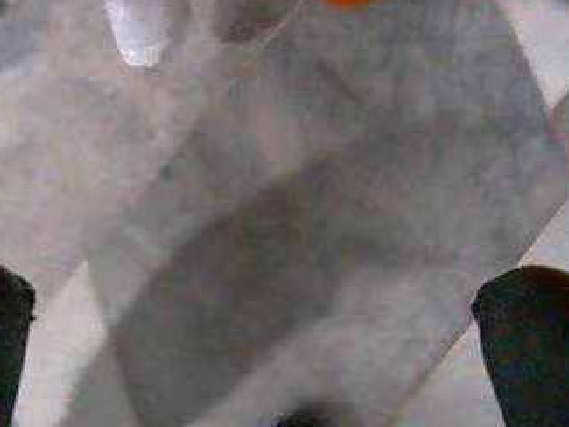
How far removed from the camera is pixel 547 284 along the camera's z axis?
0.098m

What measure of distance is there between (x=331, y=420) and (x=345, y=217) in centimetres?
17.3

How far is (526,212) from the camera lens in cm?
63.7

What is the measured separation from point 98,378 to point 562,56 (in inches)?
19.34

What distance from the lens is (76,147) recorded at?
0.624m

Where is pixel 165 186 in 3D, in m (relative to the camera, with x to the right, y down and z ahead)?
(-0.106, -0.024, 0.623)

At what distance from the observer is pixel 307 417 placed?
600mm

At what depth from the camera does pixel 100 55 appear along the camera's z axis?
63.8 cm

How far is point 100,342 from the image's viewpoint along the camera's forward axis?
0.600m

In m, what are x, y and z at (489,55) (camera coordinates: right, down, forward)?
(0.176, -0.137, 0.658)

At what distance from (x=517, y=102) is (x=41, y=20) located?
1.406 ft

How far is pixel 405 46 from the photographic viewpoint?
0.654 m

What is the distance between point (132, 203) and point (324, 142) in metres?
0.177

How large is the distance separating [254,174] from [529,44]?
0.872ft

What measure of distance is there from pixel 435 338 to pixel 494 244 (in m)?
0.095

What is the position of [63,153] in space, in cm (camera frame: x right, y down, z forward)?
(-19.7, -5.4, 62.2)

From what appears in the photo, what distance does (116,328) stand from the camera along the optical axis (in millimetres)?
602

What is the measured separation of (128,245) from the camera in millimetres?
613
